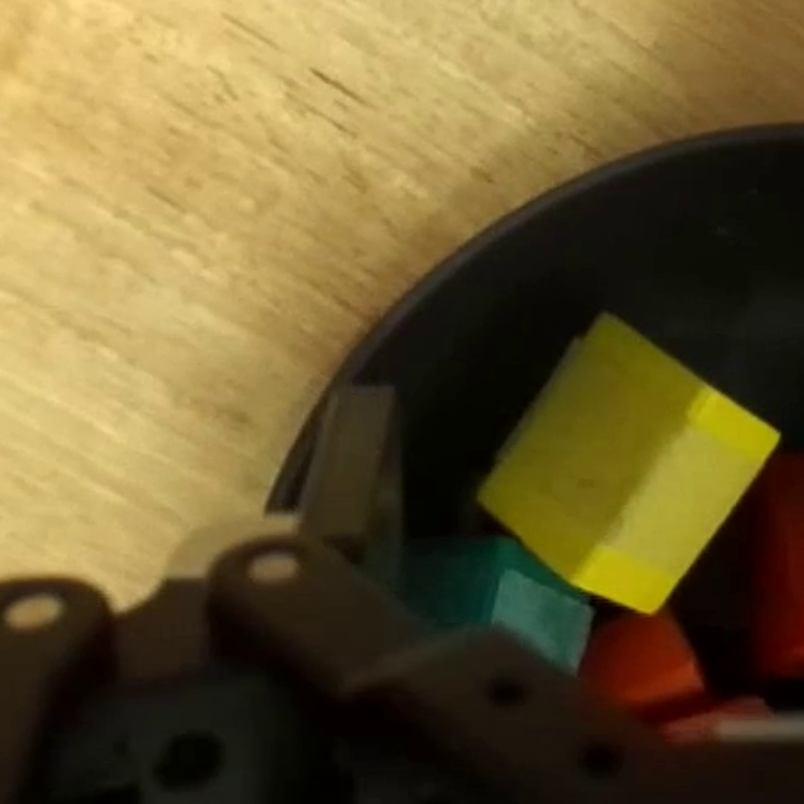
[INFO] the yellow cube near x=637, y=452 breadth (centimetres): 3.8
